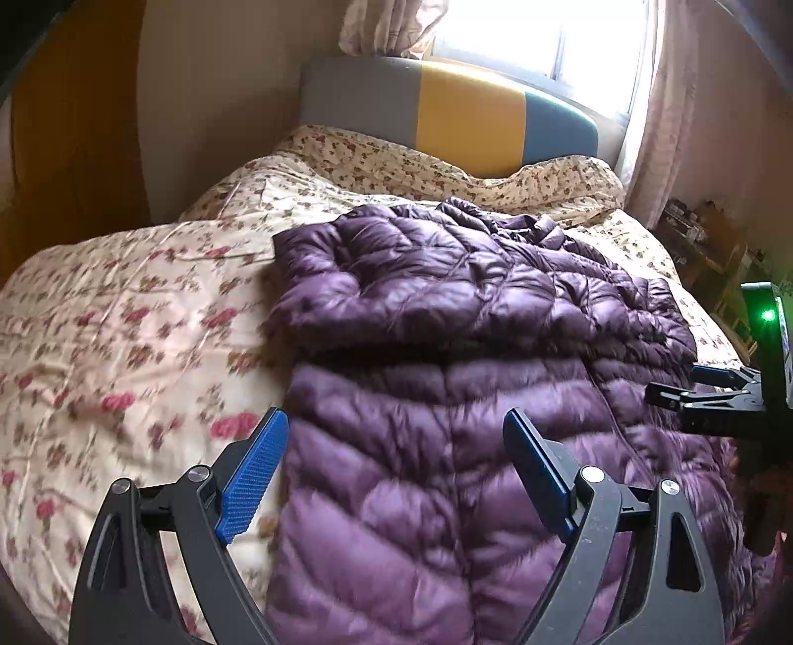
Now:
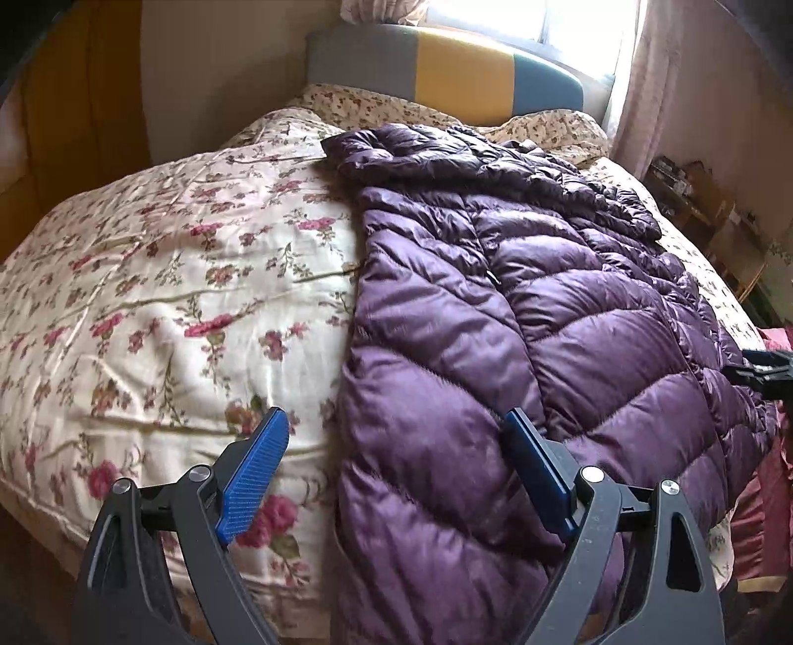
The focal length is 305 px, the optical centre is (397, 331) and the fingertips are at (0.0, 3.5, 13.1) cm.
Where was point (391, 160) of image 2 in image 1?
[342, 310]
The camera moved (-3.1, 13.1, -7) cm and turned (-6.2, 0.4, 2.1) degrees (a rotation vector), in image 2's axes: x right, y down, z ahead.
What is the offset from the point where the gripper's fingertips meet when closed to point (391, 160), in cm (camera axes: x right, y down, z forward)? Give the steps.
Same point in image 1: (342, 310)
Lens distortion: too large to triangulate
Depth by eye ≈ 25.6 cm
Right of the camera ≈ -0.6 cm
Down from the camera ≈ -16.2 cm
Offset = (right, down, depth) - fingertips = (-0.6, -16.2, 25.6) - (0.0, 3.5, 13.1) = (-0.6, -19.7, 12.5) cm
Would the fingertips close on that exact spot? no
